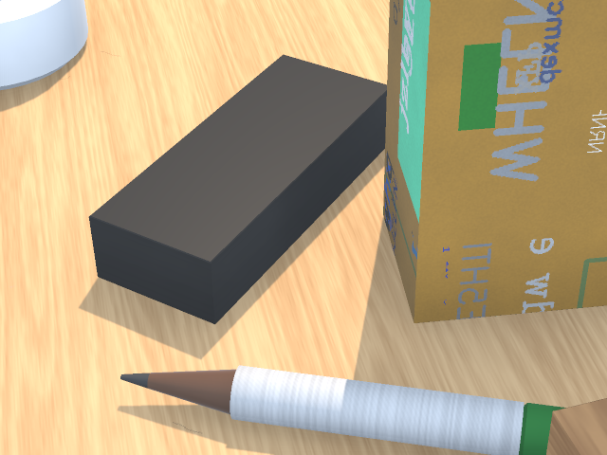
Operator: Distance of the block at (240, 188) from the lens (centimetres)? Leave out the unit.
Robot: 40.7
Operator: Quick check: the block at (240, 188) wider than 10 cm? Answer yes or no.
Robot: no
